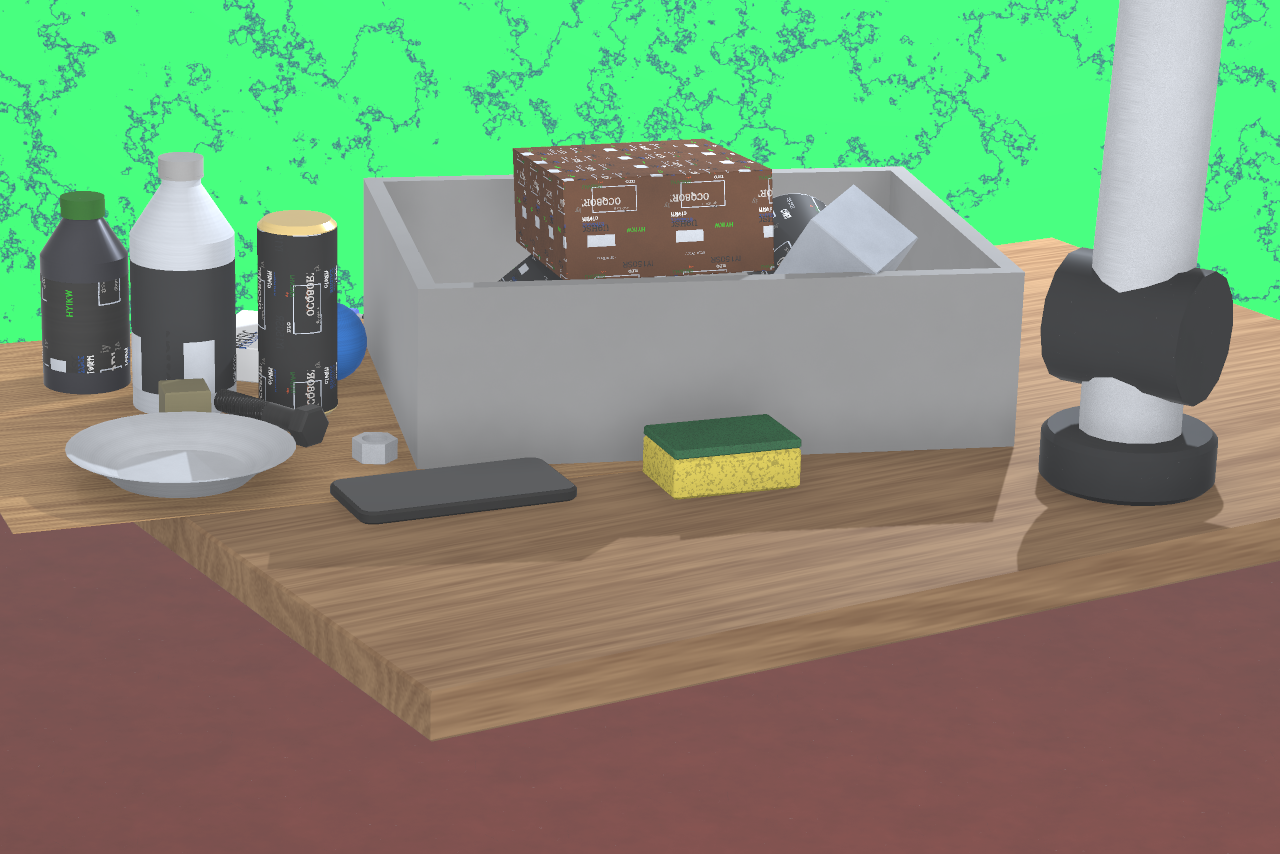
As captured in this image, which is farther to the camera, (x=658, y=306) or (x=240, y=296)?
(x=240, y=296)

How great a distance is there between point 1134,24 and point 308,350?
1.913 feet

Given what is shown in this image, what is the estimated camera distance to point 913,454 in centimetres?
219.5

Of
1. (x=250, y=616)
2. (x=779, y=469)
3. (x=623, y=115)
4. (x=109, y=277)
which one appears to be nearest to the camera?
(x=779, y=469)

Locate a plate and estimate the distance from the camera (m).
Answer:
(180, 452), 2.146 m

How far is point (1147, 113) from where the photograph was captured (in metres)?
2.06

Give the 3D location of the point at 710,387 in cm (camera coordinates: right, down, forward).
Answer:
(4.6, -2.6, 216.0)

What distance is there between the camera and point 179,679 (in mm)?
3710

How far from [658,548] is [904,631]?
6.40 inches

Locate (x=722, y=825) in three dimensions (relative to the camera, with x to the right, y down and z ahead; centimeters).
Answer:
(8.4, 40.5, 337.6)

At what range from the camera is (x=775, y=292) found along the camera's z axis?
214.9 centimetres

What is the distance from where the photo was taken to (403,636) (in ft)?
6.11

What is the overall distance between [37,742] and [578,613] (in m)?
1.75

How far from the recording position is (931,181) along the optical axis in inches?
179.02

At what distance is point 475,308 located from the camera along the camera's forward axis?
2.11 metres

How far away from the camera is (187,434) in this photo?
2161mm

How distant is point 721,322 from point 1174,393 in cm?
29.3

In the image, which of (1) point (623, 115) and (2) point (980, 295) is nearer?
(2) point (980, 295)
